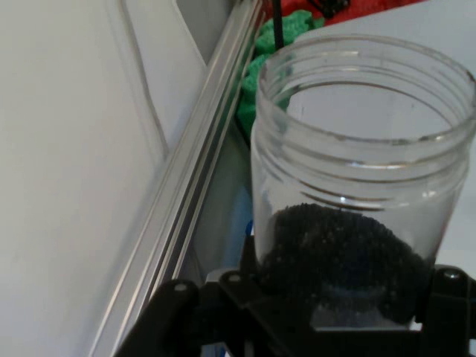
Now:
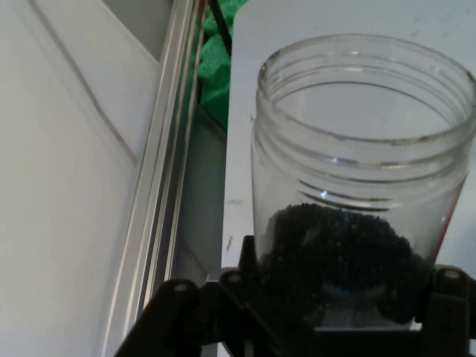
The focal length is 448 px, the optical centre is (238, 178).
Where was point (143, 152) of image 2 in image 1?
[178, 144]
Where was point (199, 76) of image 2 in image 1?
[243, 88]
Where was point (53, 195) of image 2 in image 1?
[89, 163]
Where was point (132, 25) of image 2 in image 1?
[192, 23]
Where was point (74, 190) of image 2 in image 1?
[108, 163]
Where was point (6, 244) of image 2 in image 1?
[39, 198]
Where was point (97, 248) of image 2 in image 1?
[114, 225]
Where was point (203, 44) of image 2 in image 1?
[252, 59]
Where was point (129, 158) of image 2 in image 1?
[161, 146]
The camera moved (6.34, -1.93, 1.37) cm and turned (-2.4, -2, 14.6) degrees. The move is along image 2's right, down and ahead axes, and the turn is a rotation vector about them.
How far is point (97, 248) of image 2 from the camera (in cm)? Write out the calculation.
Match in image 1: (114, 225)
Lens distortion: small
Corrected for the turn = (114, 225) rotated by (2.4, 2, -14.6) degrees = (144, 233)
Parallax in x = 144 - 97 = 47 px
Pixels from centre = 144 - 238 = -94 px
Depth = (focal length * move right - pixels from centre * move ahead) / parallax = (448 * 6.34 - (-94) * 1.37) / 47 = (2840.32 - (-128.78)) / 47 = 2969.1 / 47 = 63.2 cm
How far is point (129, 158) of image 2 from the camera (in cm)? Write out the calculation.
Match in image 1: (161, 146)
Lens distortion: small
Corrected for the turn = (161, 146) rotated by (2.4, 2, -14.6) degrees = (169, 146)
Parallax in x = 169 - 129 = 40 px
Pixels from centre = 169 - 238 = -69 px
Depth = (focal length * move right - pixels from centre * move ahead) / parallax = (448 * 6.34 - (-69) * 1.37) / 40 = (2840.32 - (-94.53)) / 40 = 2934.85 / 40 = 73.4 cm
